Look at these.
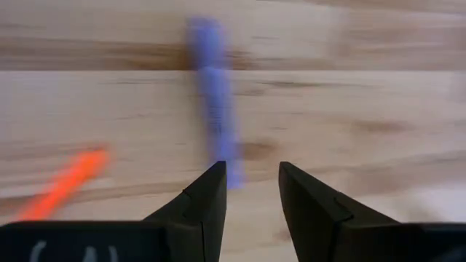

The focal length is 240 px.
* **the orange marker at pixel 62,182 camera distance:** 6.8 inches
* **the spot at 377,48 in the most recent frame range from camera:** 7.7 inches
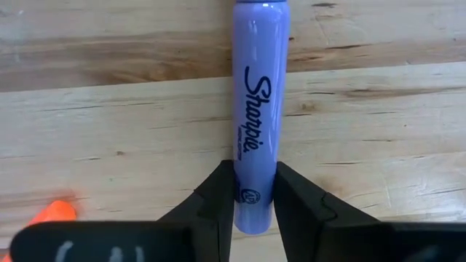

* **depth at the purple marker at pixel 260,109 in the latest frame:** 2.6 inches
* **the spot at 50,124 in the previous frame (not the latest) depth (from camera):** 6.1 inches
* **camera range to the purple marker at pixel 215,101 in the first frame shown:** 6.9 inches
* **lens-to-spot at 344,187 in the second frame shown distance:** 3.8 inches
